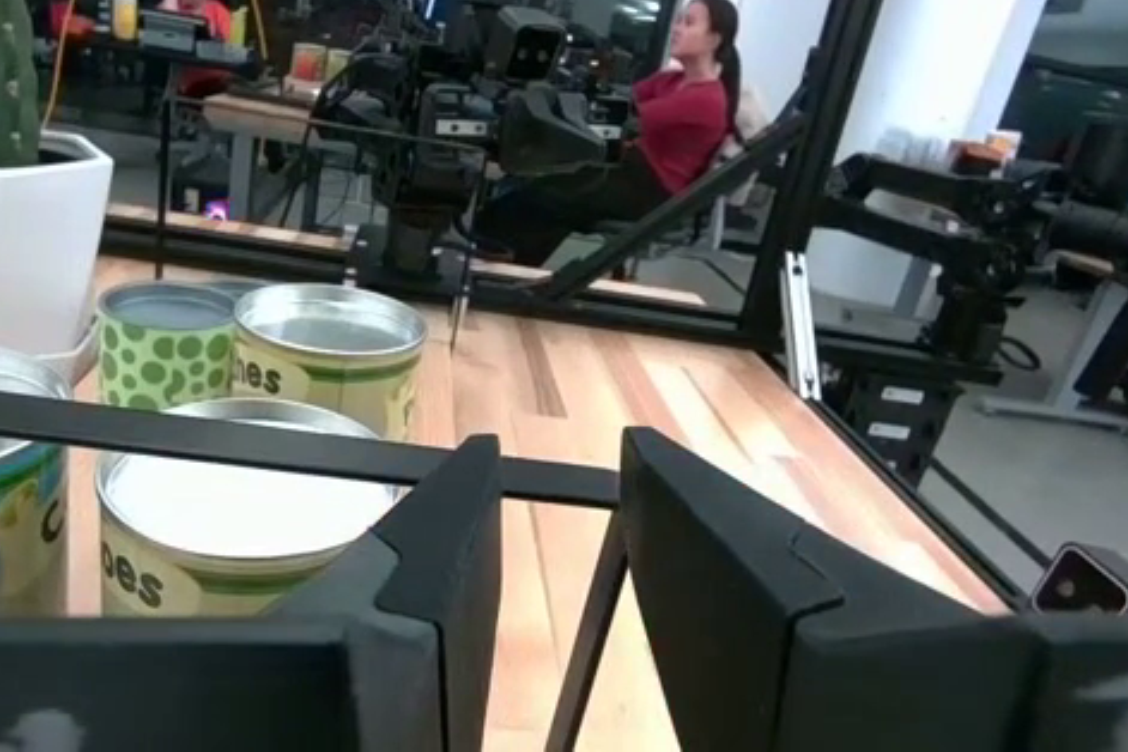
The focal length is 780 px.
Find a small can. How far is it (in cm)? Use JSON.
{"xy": [326, 336], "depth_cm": 27.5}
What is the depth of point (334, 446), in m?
0.120
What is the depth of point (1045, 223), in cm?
80.8
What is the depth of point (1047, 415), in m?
3.644
